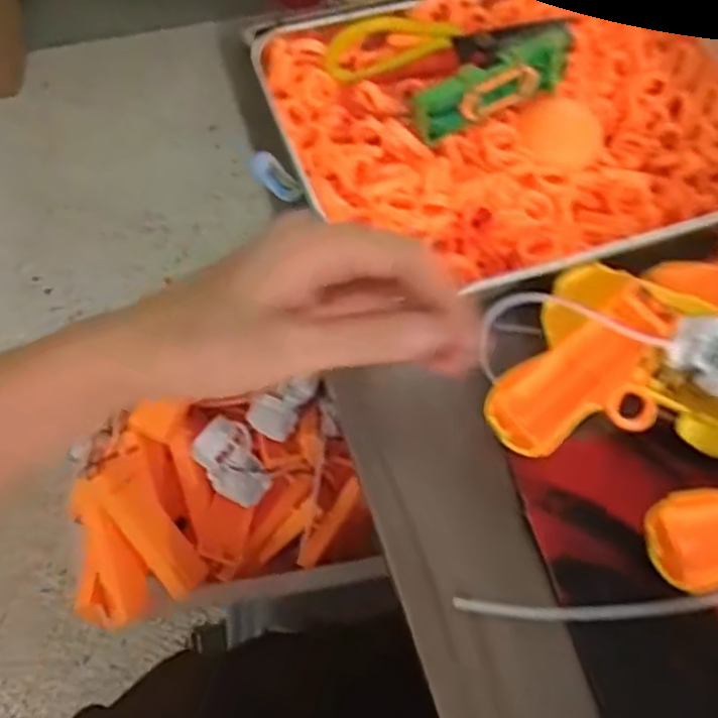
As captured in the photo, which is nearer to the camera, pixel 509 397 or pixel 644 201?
pixel 509 397

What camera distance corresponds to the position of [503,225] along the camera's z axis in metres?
0.420

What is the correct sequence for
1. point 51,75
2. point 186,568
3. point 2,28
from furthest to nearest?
point 51,75 → point 2,28 → point 186,568

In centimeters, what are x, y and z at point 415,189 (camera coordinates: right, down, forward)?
(3.4, -10.2, 43.0)

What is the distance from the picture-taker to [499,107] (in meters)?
0.455

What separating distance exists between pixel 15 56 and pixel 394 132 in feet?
4.961

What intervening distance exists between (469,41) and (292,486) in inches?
13.91

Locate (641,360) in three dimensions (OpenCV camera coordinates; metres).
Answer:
(0.152, 0.001, 0.384)

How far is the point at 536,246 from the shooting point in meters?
0.414

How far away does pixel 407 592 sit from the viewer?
13.80 inches

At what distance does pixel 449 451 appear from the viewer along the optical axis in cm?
37.4

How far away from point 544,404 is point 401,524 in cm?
9.9

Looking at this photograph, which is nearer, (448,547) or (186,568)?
(448,547)

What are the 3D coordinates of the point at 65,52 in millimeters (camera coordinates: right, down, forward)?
(-731, -761, 1784)

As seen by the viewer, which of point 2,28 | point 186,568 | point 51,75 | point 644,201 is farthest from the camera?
point 51,75

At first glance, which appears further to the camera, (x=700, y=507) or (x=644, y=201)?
(x=644, y=201)

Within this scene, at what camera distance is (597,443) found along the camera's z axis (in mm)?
389

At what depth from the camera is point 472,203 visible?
1.408 ft

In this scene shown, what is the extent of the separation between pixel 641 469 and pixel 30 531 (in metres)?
0.936

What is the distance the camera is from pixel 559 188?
43.8 centimetres

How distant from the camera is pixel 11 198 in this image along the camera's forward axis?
1.418 m

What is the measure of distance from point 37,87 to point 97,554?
4.929ft

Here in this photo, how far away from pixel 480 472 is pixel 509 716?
0.114 metres
